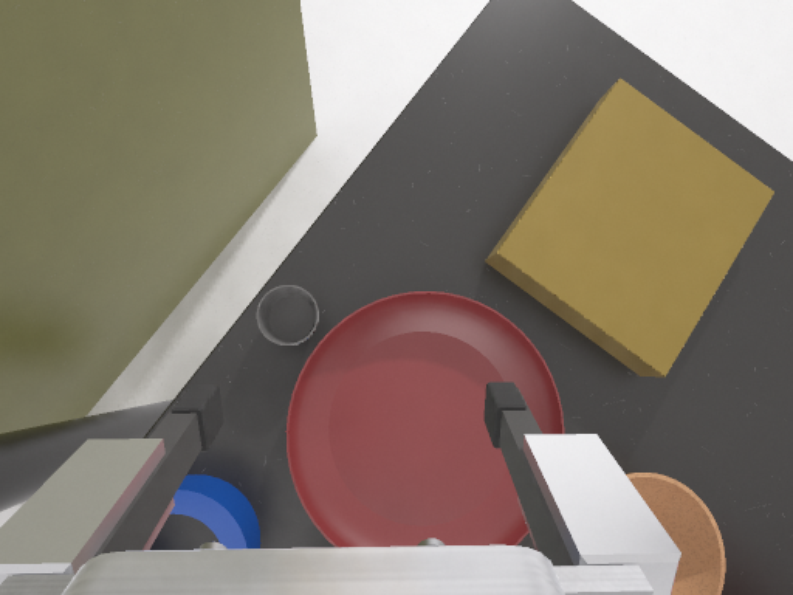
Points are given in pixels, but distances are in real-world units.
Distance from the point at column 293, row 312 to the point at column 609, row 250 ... 11.0 inches
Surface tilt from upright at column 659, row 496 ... 31 deg
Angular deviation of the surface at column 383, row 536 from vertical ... 64 deg
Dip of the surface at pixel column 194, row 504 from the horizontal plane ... 0 deg
